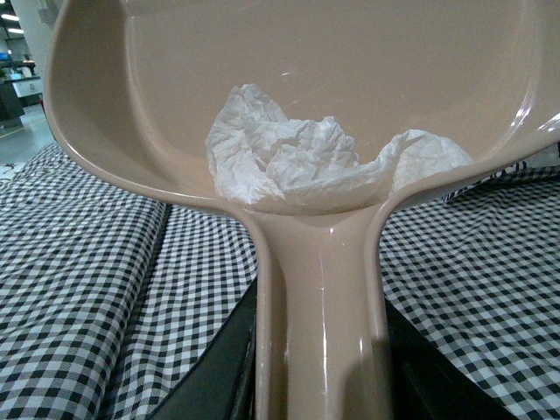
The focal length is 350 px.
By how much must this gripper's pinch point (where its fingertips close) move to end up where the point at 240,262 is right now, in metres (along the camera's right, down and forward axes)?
(-0.082, 0.066, 0.550)

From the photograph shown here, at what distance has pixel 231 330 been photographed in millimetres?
72

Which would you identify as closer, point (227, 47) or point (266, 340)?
point (266, 340)

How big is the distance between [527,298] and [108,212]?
0.74 metres

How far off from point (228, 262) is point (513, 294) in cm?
45.7

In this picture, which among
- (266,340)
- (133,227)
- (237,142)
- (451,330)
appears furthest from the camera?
(133,227)

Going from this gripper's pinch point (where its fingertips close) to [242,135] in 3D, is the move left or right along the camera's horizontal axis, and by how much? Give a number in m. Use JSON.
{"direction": "left", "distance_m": 0.025}

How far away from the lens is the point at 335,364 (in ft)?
0.24

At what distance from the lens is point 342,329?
7.7 centimetres

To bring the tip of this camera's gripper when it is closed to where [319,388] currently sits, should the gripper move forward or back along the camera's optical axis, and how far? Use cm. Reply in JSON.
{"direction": "back", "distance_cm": 2.9}

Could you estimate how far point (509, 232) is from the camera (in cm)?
63.8

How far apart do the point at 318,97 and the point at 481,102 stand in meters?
0.07

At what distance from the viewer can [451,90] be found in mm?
161

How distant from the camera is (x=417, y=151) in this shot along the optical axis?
0.13 m

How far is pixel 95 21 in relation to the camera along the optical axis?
0.589 feet

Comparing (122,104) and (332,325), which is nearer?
(332,325)

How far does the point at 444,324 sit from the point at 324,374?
1.475 feet

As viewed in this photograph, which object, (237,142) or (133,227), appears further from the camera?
(133,227)

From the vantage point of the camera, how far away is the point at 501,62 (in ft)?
0.52

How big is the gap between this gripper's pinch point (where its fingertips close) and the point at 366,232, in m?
0.03

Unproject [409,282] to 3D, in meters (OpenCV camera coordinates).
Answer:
(0.201, 0.104, 0.542)

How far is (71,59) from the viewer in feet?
0.54

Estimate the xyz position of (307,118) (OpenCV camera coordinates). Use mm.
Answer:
(13, -45, 162)

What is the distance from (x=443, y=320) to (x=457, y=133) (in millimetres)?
385

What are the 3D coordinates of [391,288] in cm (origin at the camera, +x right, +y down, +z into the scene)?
(17.0, 11.2, 53.1)

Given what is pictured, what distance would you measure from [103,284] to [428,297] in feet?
1.54

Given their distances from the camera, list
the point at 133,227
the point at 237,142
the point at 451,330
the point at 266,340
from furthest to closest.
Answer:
the point at 133,227 > the point at 451,330 > the point at 237,142 > the point at 266,340
